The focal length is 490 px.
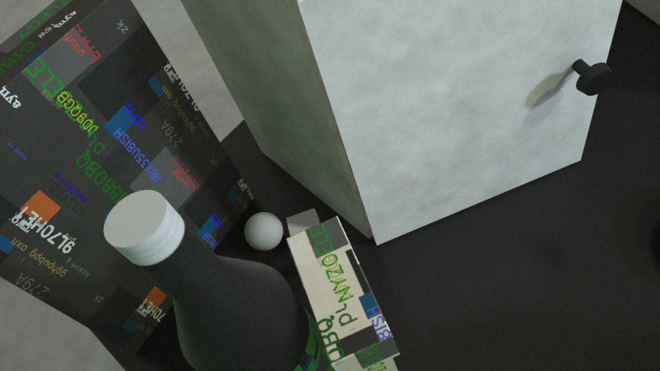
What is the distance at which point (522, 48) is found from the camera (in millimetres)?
377

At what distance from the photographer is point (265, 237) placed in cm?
52.5

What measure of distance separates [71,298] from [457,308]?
0.349m

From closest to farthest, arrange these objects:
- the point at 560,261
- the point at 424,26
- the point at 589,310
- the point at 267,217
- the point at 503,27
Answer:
the point at 424,26
the point at 503,27
the point at 589,310
the point at 560,261
the point at 267,217

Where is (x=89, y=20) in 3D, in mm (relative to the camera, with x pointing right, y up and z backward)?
(-180, 123, -367)

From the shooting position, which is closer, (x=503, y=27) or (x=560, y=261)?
(x=503, y=27)

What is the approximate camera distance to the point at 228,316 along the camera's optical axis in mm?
265

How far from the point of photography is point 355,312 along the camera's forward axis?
28.7 centimetres

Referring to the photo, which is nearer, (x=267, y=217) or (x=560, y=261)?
(x=560, y=261)

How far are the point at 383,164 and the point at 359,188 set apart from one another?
3.2 cm

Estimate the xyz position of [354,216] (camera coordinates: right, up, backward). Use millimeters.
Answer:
(26, -33, -518)

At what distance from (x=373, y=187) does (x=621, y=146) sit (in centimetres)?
28.7

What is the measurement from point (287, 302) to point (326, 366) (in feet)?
0.306

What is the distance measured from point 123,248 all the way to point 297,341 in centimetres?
13.8

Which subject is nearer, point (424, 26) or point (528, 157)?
point (424, 26)

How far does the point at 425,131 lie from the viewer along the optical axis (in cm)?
41.3

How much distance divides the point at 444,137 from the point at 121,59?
0.276 meters

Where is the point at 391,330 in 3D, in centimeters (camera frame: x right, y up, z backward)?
(5.9, -13.8, -46.8)

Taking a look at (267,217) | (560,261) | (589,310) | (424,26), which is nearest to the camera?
(424,26)

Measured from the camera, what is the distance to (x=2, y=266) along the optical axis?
0.370 metres

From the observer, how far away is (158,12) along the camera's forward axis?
2.178m

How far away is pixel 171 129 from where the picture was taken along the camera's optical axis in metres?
0.464

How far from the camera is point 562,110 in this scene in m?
0.451
